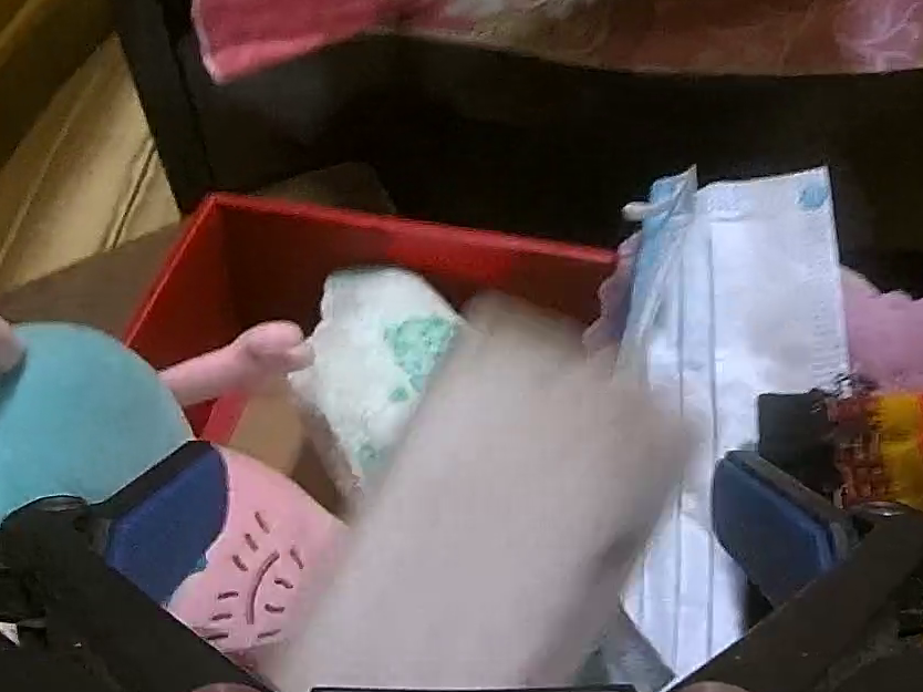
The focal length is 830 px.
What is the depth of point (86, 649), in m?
0.068
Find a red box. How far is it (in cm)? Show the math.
Location: (251, 258)
Endpoints: (154, 284), (551, 242)
Apparent span = √((551 − 154)² + (284 − 242)²) = 399 px
True span ≈ 13.6 cm
Depth = focal length × true span ÷ apparent span = 830 × 13.6 ÷ 399 = 28.3 cm
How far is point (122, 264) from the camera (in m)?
0.369
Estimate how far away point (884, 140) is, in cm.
40.3
